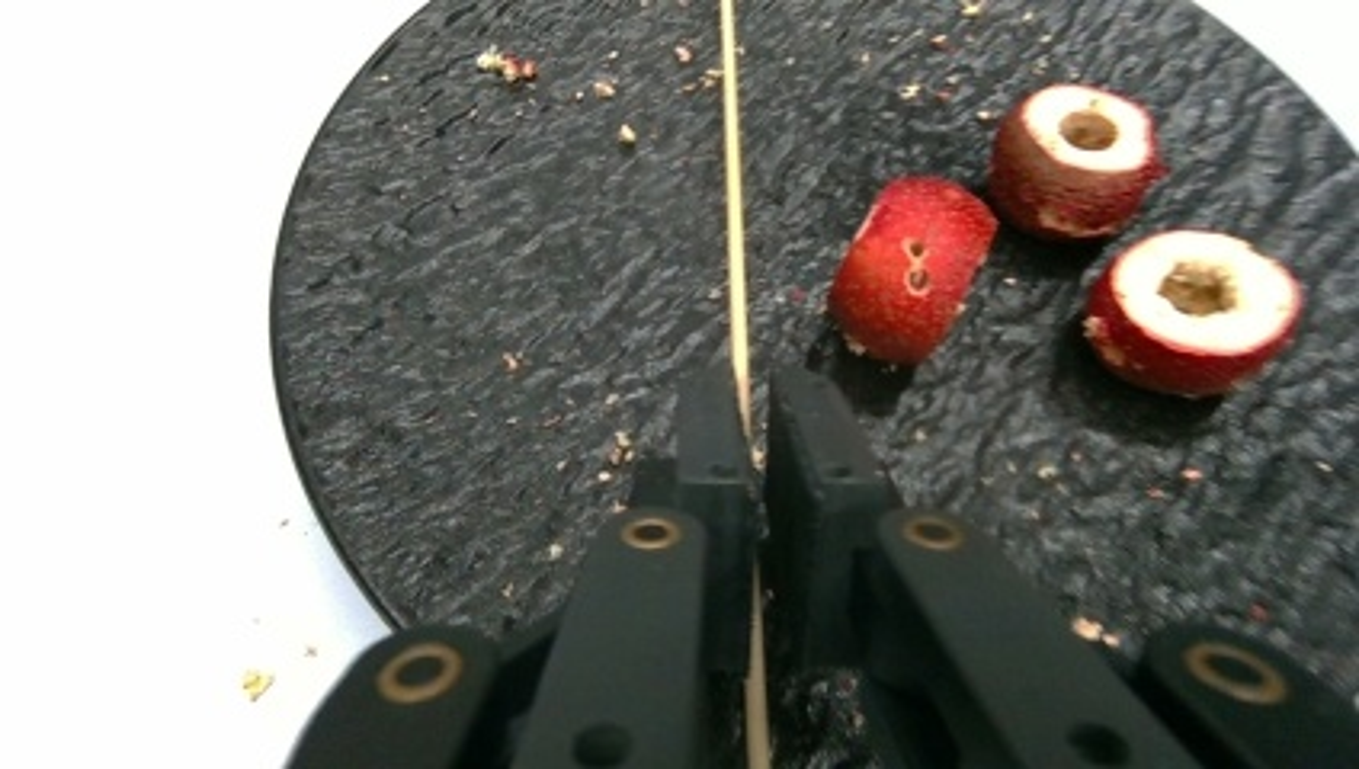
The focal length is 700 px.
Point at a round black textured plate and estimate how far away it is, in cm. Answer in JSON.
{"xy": [501, 302], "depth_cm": 12.9}
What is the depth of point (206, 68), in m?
0.176
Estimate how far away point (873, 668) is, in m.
0.070
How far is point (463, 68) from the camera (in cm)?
15.1
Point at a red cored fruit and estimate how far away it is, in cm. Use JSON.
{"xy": [921, 241], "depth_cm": 11.2}
